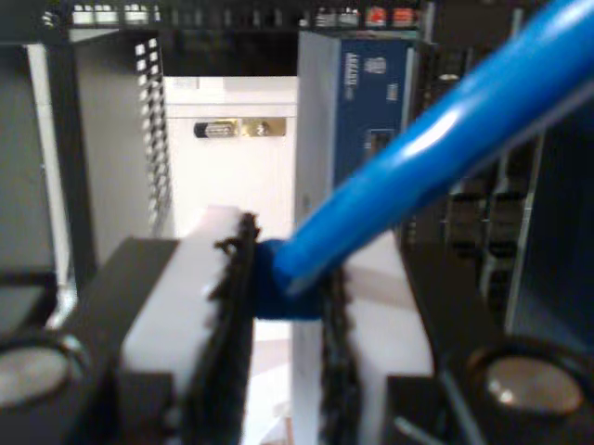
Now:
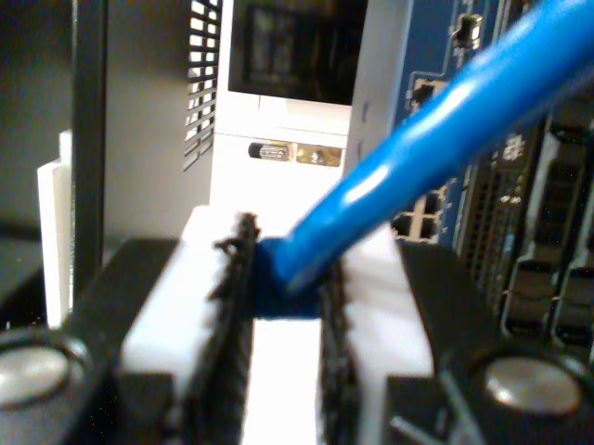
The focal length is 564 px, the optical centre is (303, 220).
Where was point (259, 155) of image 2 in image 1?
[205, 134]
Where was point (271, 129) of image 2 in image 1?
[213, 107]
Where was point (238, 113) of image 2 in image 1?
[177, 96]
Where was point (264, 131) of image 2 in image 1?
[206, 110]
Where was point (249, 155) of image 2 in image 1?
[195, 135]
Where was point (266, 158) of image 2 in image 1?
[213, 137]
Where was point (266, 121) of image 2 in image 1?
[208, 100]
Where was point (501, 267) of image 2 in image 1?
hidden
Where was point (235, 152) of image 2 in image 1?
[181, 135]
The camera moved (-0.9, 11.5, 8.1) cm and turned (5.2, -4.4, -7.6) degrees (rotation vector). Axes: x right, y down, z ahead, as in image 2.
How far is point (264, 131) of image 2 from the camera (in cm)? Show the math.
Same point in image 1: (206, 110)
Lens distortion: small
With the camera's turn undone = (206, 110) rotated by (-5.2, 4.4, 7.6) degrees = (263, 154)
Shift in y = 154 - 131 = 23 px
Pixels from centre = 154 - 220 = -66 px
Depth = (focal length * move down - pixels from centre * move ahead) / shift = (564 * 11.5 - (-66) * 8.1) / 23 = (6486 - (-534.6)) / 23 = 7020.6 / 23 = 305.2 cm
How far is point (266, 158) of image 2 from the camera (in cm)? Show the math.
Same point in image 1: (213, 137)
Lens distortion: small
With the camera's turn undone = (213, 137) rotated by (-5.2, 4.4, 7.6) degrees = (266, 181)
Shift in y = 181 - 158 = 23 px
Pixels from centre = 181 - 220 = -39 px
Depth = (focal length * move down - pixels from centre * move ahead) / shift = (564 * 11.5 - (-39) * 8.1) / 23 = (6486 - (-315.9)) / 23 = 6801.9 / 23 = 295.7 cm
